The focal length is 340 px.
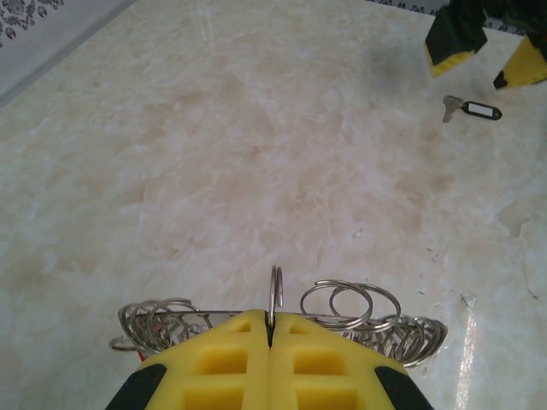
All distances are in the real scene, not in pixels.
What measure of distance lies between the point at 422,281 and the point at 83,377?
310 mm

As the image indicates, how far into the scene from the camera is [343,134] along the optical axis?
0.412 m

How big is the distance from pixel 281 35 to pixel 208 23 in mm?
124

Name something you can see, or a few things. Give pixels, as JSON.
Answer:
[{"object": "keyring", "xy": [275, 295]}]

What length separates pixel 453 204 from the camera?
35.8 centimetres

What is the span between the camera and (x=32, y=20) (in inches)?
19.02

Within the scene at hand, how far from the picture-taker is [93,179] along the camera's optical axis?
0.381 meters

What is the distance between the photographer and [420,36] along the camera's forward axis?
0.517m

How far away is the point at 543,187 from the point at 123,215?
459 millimetres

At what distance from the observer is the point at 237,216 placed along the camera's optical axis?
0.354m

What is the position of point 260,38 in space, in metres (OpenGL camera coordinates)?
(-0.012, 0.262, -0.518)

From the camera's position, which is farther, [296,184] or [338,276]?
[296,184]

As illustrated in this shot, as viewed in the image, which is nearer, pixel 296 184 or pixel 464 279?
pixel 464 279

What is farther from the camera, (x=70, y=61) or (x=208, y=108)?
(x=70, y=61)

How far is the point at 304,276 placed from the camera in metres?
0.320

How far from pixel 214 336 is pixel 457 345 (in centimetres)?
28.6

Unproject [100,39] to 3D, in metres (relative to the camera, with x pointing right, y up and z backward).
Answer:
(-0.263, 0.264, -0.523)

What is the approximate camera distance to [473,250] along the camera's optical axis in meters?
0.329
